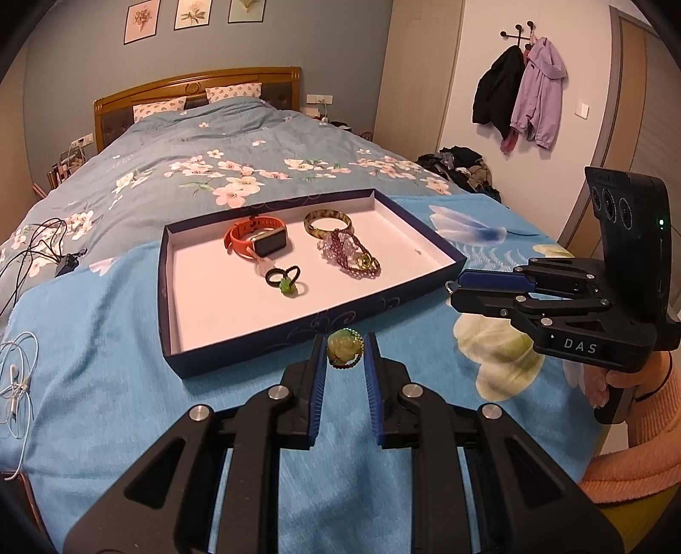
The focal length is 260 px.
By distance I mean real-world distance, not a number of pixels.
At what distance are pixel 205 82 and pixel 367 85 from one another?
4.983 ft

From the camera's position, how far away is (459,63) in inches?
52.49

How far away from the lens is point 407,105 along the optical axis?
76.69 inches

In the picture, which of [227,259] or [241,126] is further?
[241,126]

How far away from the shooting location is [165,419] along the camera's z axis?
129 millimetres

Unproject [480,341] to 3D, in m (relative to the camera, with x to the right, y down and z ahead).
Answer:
(0.130, 0.063, 0.219)

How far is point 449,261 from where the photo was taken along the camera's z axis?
0.289m

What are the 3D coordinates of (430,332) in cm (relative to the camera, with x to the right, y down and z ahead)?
(7.8, 5.2, 22.4)

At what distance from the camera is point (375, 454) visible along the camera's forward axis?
13.9cm

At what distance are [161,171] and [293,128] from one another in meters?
0.929

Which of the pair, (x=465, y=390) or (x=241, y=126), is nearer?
(x=465, y=390)

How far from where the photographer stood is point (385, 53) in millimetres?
1884

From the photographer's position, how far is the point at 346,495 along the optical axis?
0.378 feet

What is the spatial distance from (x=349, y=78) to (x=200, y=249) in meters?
2.500

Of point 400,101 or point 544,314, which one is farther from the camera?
point 400,101

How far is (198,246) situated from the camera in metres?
0.275

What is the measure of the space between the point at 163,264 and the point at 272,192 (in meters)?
0.371

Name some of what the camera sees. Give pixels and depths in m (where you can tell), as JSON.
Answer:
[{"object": "orange watch", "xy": [256, 241], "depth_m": 0.255}, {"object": "brown bangle", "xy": [327, 223]}, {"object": "purple beaded bracelet", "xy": [351, 256]}, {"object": "green flower ring", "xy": [343, 352]}, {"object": "dark blue tray", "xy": [271, 344], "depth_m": 0.183}, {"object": "green stone", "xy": [284, 280], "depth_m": 0.238}]
